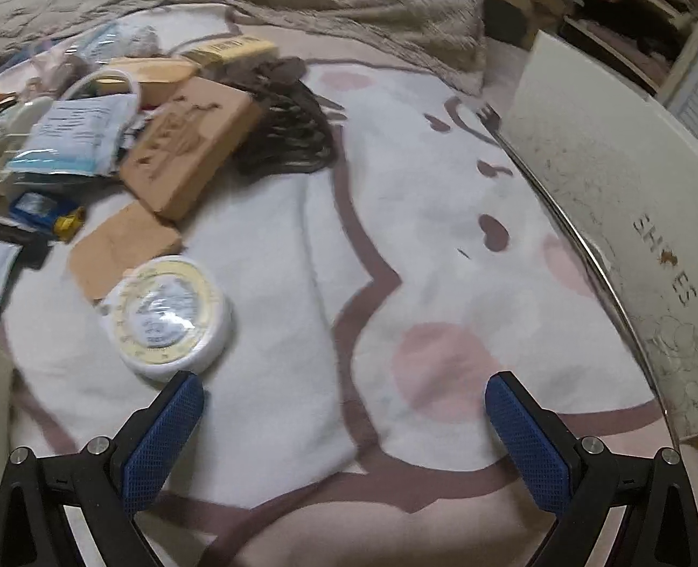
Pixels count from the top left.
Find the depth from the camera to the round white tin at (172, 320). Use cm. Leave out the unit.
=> 11.5
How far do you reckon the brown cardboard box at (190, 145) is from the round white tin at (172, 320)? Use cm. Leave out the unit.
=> 8.7
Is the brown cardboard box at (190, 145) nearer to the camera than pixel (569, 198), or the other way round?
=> brown cardboard box at (190, 145)
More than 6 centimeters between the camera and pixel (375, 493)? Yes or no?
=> yes
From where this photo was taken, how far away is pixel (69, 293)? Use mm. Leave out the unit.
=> 120
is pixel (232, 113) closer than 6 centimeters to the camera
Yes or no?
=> no
